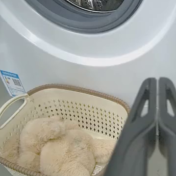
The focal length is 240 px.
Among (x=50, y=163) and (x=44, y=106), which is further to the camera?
(x=44, y=106)

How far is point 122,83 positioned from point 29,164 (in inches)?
10.91

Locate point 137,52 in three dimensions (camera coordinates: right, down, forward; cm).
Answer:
(10.5, -7.6, 50.9)

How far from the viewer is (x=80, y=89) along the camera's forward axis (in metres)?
0.67

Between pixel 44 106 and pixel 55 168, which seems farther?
pixel 44 106

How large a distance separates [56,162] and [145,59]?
0.30 meters

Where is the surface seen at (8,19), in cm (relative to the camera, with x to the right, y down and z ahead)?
(-18.9, -16.9, 64.3)

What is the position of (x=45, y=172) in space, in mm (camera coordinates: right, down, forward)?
(-89, 184, 585)

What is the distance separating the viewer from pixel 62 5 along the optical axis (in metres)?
0.60

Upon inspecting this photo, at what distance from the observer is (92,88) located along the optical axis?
25.71 inches

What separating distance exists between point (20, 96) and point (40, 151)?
0.479ft

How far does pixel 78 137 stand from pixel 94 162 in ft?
0.24

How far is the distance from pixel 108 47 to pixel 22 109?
0.908 feet

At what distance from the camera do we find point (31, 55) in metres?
0.68

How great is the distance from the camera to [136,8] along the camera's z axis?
46.3 centimetres

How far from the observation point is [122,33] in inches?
20.14

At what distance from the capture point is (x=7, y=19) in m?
0.64

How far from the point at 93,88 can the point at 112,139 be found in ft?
0.51

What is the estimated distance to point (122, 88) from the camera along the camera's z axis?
1.954 feet

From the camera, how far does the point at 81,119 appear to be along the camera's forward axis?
2.371 feet
